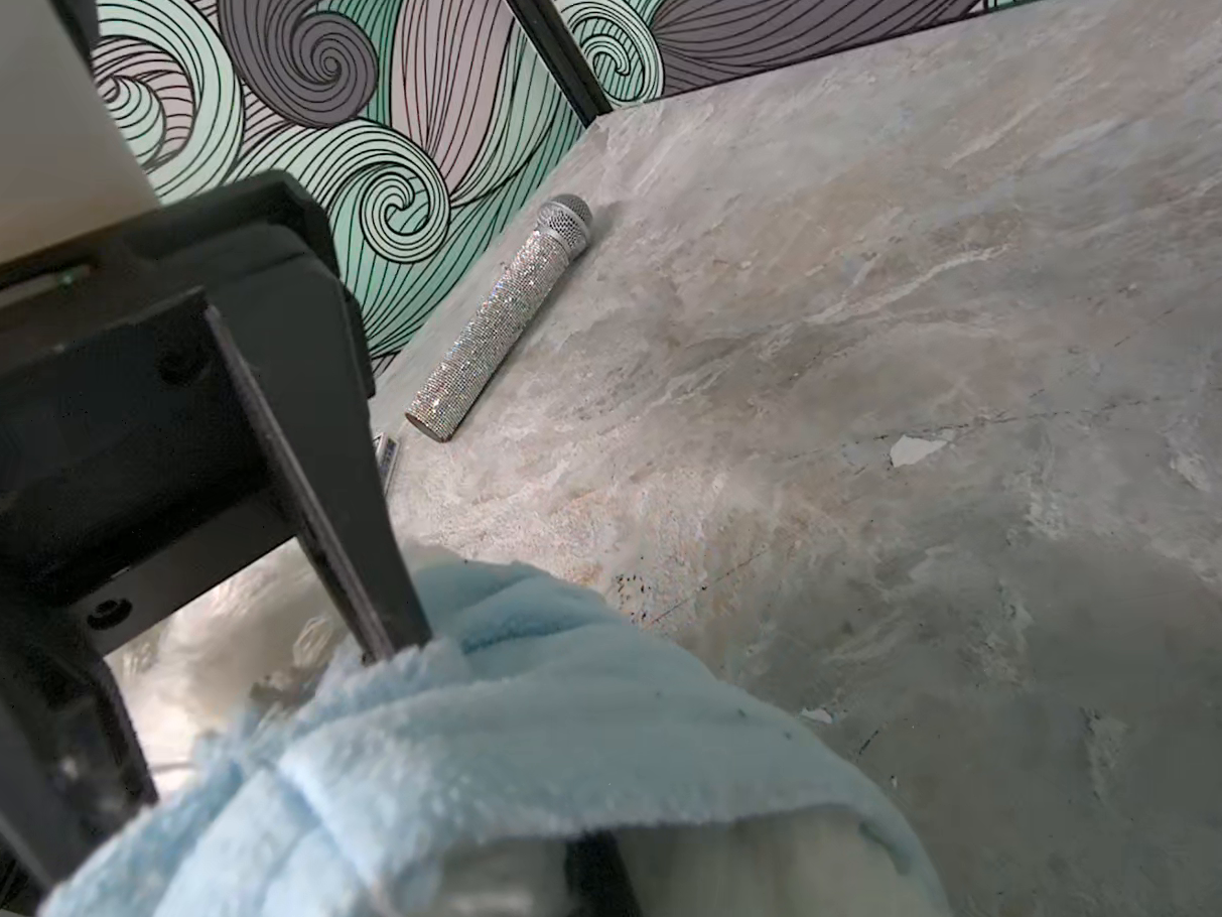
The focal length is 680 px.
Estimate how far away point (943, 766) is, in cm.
21.2
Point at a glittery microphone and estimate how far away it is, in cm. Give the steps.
Pixel: (558, 236)
Endpoints: (426, 434), (581, 199)
Apparent span = √((581 - 426)² + (434 - 199)²) = 282 px
Physical span ≈ 22.6 cm
Distance = focal length · physical span / apparent span = 680 · 22.6 / 282 = 54.5 cm
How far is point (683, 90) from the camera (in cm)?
73.0
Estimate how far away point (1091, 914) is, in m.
0.174
